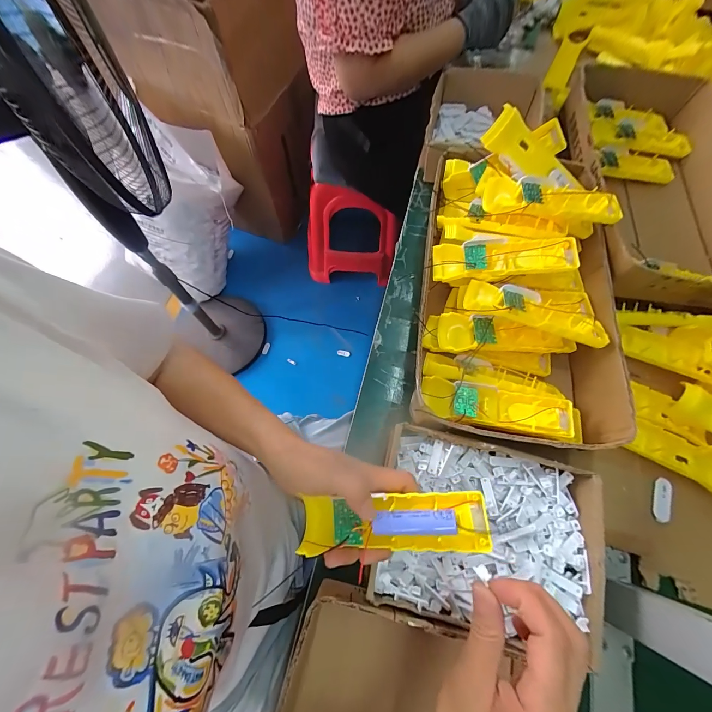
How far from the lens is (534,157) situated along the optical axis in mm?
414

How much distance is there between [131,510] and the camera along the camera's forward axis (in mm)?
187

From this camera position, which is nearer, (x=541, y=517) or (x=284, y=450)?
(x=284, y=450)

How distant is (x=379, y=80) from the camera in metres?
0.633

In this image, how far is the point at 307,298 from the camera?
1.409m

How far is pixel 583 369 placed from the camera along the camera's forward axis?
0.378 meters

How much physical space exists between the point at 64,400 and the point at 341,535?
0.706 feet

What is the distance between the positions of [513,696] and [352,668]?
20.2cm

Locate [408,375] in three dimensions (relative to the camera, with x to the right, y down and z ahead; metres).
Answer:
(0.072, 0.028, 0.429)

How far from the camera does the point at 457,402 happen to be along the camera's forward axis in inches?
14.02

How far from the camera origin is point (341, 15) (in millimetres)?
533

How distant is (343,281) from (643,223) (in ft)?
3.150

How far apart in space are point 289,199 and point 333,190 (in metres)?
0.428

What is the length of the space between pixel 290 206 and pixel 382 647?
1420 mm

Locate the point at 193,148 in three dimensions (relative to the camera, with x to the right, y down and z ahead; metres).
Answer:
(-0.530, -0.680, 1.008)

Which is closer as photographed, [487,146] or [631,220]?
[487,146]

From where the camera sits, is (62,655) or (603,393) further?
(603,393)

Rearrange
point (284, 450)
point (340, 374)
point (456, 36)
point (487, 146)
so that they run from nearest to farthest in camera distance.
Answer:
point (284, 450), point (487, 146), point (456, 36), point (340, 374)

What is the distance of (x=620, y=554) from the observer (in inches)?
13.66

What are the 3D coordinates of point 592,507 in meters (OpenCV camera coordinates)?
(0.233, 0.149, 0.302)

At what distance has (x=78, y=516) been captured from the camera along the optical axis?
0.164 m

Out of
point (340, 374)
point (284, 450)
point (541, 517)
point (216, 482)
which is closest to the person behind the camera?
point (216, 482)

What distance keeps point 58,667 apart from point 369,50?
821 mm
